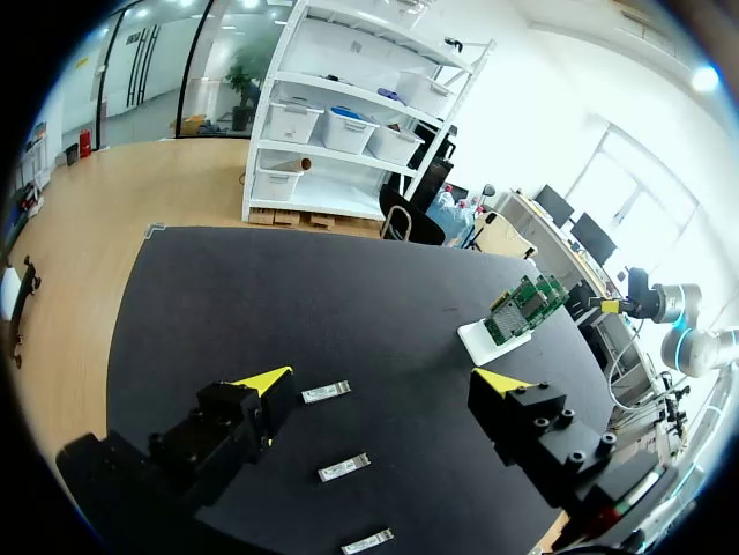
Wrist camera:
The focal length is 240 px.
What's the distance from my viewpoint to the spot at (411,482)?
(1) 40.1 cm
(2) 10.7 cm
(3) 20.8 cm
3
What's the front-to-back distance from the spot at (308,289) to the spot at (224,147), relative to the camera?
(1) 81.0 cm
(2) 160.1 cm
2
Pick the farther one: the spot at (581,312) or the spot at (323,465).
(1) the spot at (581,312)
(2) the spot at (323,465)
1
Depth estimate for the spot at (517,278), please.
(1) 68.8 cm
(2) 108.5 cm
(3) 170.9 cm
1
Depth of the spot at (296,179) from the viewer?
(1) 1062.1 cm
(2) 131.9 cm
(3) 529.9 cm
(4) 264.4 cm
2
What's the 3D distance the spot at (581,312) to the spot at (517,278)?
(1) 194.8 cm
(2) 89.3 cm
1
